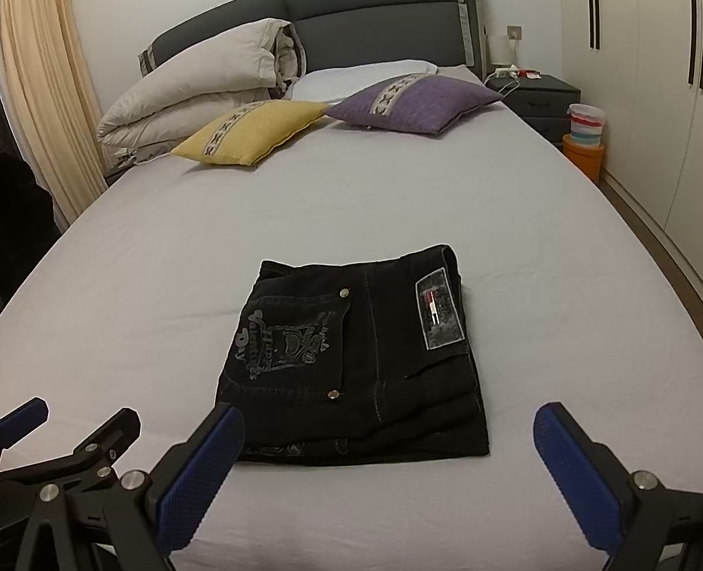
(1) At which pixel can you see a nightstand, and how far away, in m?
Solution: x=540, y=95, 1.389 m
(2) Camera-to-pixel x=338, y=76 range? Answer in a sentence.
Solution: It's 1.420 m away.
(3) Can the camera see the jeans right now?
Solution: yes
